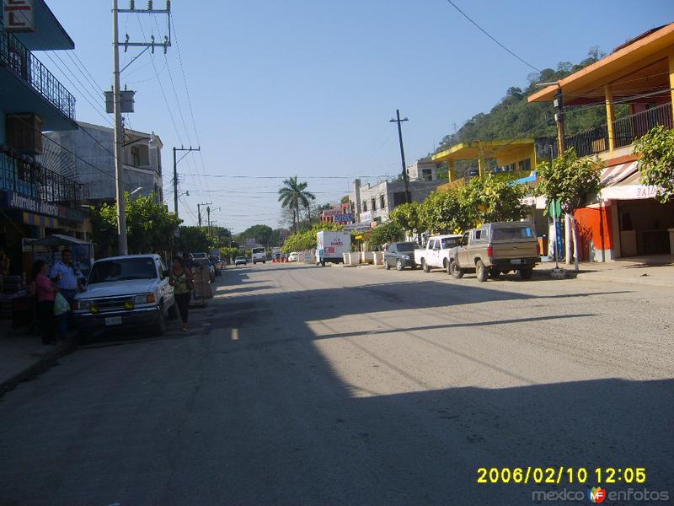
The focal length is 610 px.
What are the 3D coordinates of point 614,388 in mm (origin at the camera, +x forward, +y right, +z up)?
(6488, 2943, -1433)

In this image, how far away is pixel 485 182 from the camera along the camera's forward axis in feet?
90.7

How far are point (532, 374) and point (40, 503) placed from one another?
5323 mm

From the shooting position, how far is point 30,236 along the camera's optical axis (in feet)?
69.5

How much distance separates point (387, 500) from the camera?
411 cm

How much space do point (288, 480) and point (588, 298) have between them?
12101mm

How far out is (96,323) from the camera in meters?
12.6

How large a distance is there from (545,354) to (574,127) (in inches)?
1941

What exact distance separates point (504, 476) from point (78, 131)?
47.9 meters

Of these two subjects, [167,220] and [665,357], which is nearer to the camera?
[665,357]

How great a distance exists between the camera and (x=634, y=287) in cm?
1677

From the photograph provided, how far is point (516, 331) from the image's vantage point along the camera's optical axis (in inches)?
413

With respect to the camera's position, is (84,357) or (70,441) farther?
(84,357)

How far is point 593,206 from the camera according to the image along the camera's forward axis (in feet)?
86.0

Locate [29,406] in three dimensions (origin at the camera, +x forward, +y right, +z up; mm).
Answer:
(7707, -3878, -1926)

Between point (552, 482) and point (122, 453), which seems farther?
point (122, 453)

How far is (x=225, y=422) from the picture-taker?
6145mm

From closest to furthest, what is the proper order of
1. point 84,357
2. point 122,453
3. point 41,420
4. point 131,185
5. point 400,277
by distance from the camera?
point 122,453 → point 41,420 → point 84,357 → point 400,277 → point 131,185

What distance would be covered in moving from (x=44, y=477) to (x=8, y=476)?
1.15 ft

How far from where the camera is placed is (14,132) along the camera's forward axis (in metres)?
21.2

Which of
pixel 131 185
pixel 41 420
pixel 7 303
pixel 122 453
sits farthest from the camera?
pixel 131 185

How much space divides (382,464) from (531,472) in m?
1.10

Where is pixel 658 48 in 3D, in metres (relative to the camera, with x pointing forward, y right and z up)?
(22.36, 11.74, 7.46)
